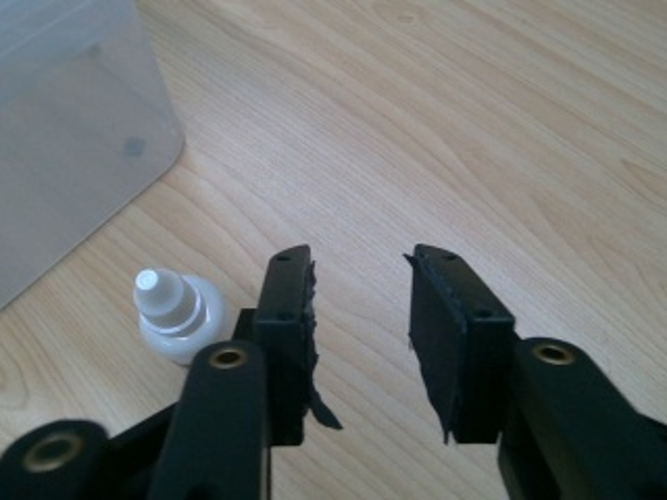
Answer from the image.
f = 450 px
### How wide does the bottle measure, in inches? Leave out the unit.
1.2

### distance from camera to the bottle, in inches? Leave out the unit.
5.5

### So how far away from us is the box in this picture, in inches? Leave out the unit.
6.3

